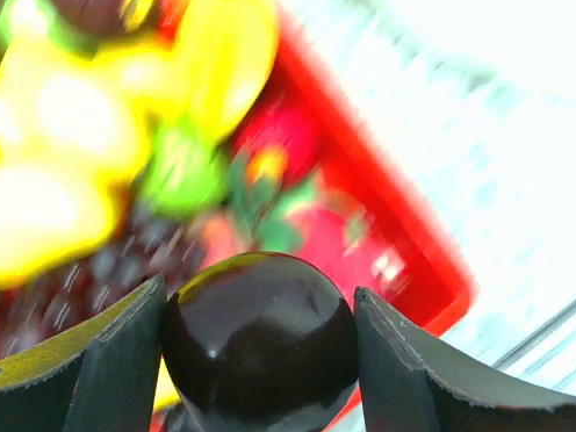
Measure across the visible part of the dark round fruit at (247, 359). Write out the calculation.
Actual size ≈ 5.5 cm
Opposite edges: (180, 393), (348, 309)
Apparent size = √((348 − 180)² + (393 − 309)²) = 188 px
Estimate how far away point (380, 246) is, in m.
0.333
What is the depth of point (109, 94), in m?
0.255
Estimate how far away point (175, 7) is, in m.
0.288
